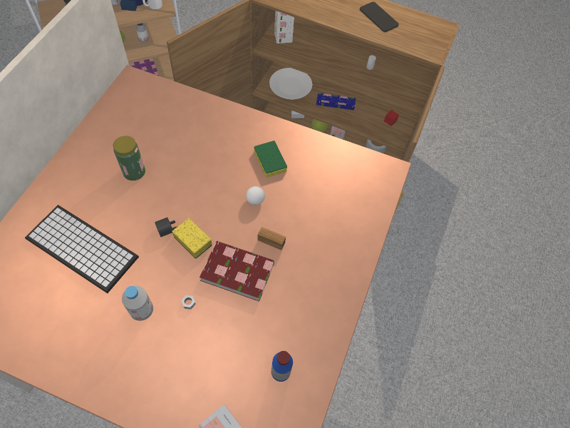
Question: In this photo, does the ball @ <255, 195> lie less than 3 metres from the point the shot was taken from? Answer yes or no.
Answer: yes

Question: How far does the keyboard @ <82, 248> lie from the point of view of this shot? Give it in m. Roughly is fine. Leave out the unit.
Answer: 1.4

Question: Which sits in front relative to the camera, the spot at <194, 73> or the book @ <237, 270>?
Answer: book @ <237, 270>

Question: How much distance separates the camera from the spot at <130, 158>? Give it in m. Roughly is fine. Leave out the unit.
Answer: 1.4

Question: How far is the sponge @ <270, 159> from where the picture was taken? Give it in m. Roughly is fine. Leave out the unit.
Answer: 1.6

